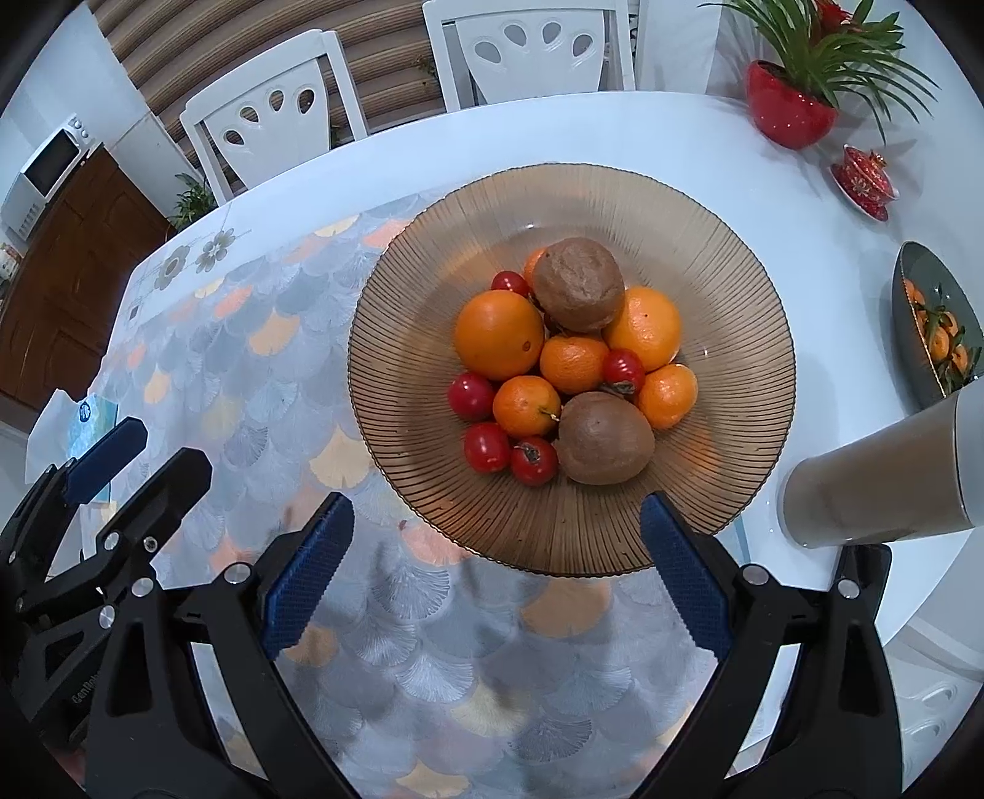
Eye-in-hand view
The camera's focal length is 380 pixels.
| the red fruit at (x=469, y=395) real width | 2.9 centimeters. |
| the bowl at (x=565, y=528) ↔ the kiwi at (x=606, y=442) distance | 5.5 centimeters. |
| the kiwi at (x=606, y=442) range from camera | 18.9 centimeters. |
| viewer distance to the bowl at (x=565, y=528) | 20.1 centimeters. |
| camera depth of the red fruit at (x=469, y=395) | 23.6 centimeters. |
